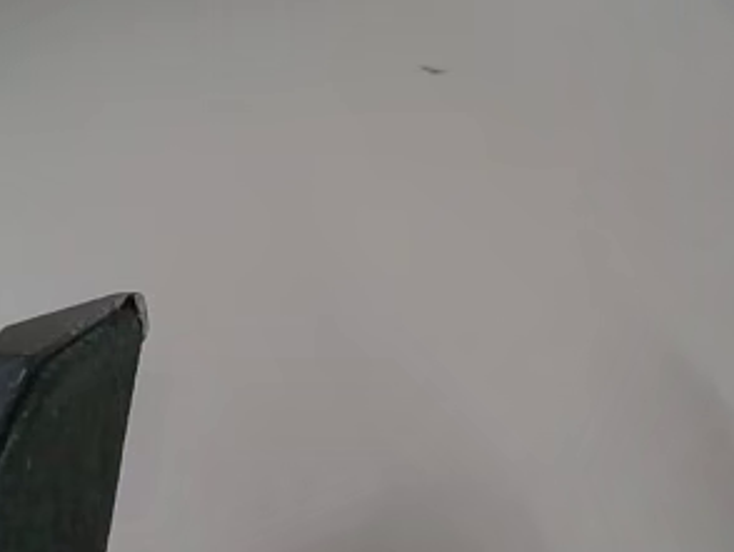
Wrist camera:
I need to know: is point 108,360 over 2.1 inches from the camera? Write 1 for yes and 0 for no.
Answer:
1
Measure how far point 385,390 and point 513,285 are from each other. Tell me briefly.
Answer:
Looks like 1 inch.
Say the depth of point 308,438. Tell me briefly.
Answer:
Around 4 inches.
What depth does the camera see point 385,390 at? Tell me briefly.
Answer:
It's roughly 5 inches from the lens.
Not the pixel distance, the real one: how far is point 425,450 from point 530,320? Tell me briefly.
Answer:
Around 1 inch, point to point.
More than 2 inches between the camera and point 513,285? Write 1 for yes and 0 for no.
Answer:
1
